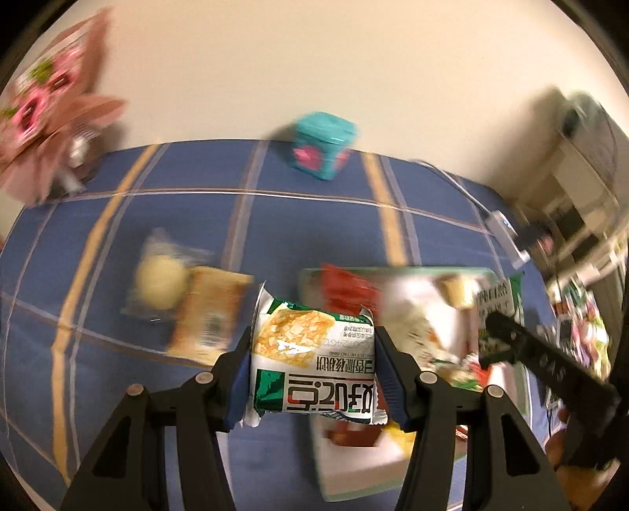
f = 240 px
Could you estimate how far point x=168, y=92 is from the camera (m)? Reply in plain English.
Measured from the camera, point x=168, y=92 is 0.289 metres away.
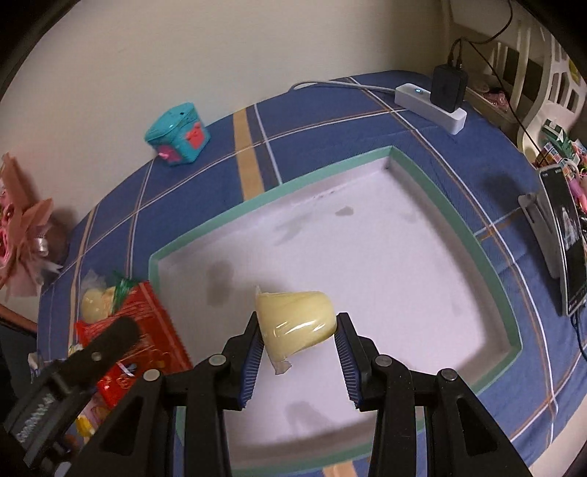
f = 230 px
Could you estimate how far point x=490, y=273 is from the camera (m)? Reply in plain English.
Measured from the camera, point x=490, y=273 is 0.133 metres away.
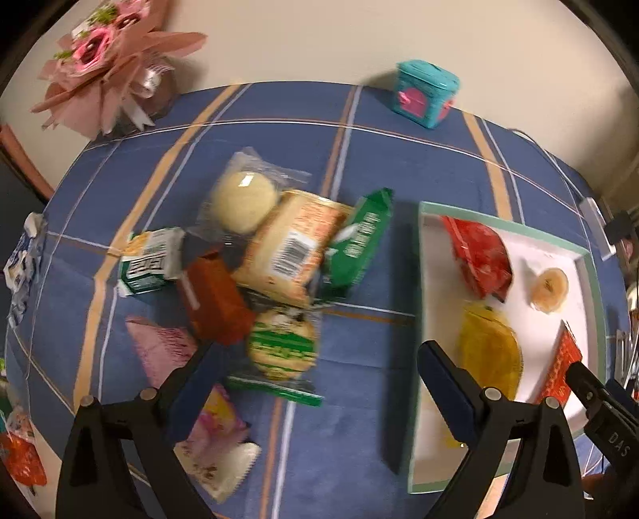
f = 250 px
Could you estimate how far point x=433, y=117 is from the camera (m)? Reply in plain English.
Measured from the camera, point x=433, y=117 is 0.264 metres away.
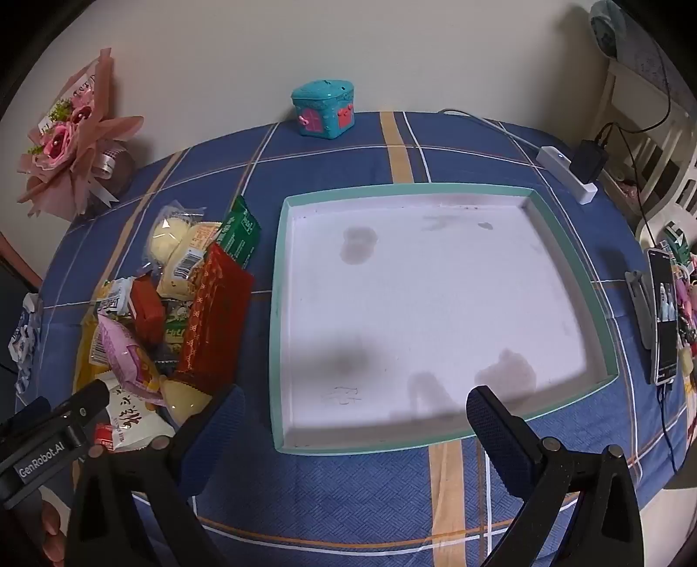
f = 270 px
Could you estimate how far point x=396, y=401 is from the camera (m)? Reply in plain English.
Measured from the camera, point x=396, y=401 is 0.186 metres away.
